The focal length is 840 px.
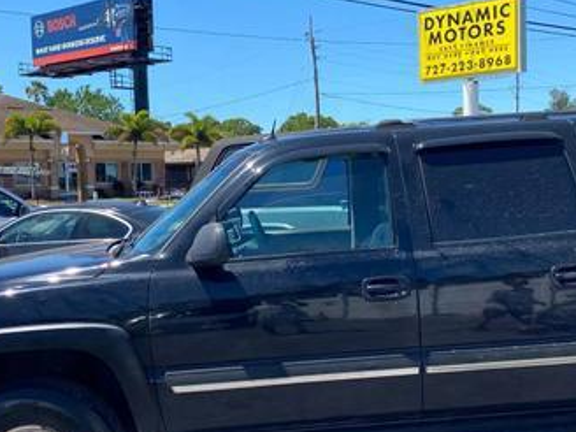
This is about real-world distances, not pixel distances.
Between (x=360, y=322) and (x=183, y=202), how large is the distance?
3.84 ft

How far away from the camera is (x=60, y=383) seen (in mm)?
3998

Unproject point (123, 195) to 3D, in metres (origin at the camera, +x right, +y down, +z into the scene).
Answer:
(-11.25, -1.37, 58.59)

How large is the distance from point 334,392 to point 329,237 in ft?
2.42

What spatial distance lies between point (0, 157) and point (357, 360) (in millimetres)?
55474

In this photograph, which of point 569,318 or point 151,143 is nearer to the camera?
point 569,318

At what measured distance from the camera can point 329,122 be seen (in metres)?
76.4

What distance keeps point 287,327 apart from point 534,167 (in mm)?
1494

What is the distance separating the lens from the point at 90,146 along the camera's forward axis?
59.8m

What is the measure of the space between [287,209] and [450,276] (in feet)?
2.91

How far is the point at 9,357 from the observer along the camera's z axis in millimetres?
4024

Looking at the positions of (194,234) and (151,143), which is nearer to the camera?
(194,234)

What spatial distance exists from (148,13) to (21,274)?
66355mm

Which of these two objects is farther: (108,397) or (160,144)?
(160,144)

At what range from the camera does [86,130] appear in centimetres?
6472

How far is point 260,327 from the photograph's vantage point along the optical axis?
3.87m

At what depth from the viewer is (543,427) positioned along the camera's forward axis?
13.3ft

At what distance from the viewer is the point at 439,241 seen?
3998mm

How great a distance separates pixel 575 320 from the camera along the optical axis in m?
3.97

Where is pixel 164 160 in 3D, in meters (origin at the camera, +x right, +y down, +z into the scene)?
(-9.68, -4.33, 66.76)

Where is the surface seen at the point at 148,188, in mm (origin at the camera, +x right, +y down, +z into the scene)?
(-10478, -2037, 64098)
